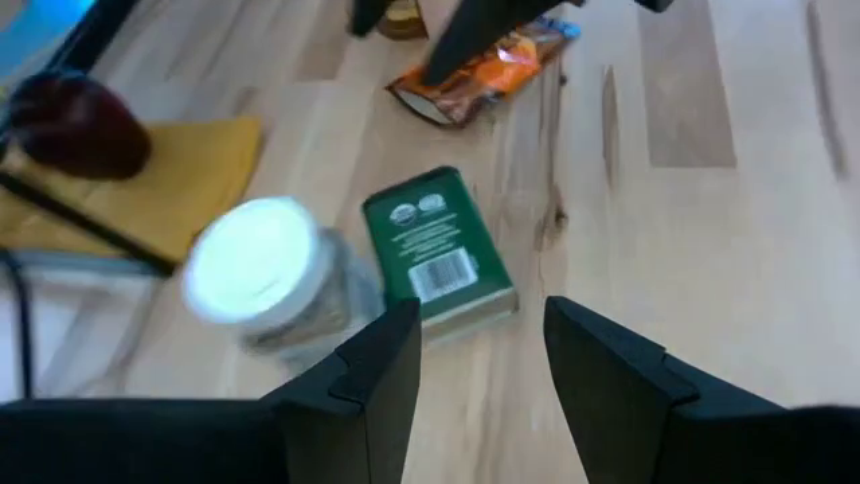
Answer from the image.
Suppose a check flags an error unless the white-lidded jar sits left of the gripper from the camera's view. Would the check pass? yes
If the orange-brown foil packet at pixel [497, 73] is dragged toward the white-lidded jar, which side of the orange-brown foil packet at pixel [497, 73] leads, left or right? left
If the yellow cloth at pixel [159, 206] were knocked straight sideways toward the farther of the photo's left and right edges, which edge would it head for, left or right? right
Does the right side of the frame lie nearer to the yellow cloth at pixel [159, 206] than the left side does? no
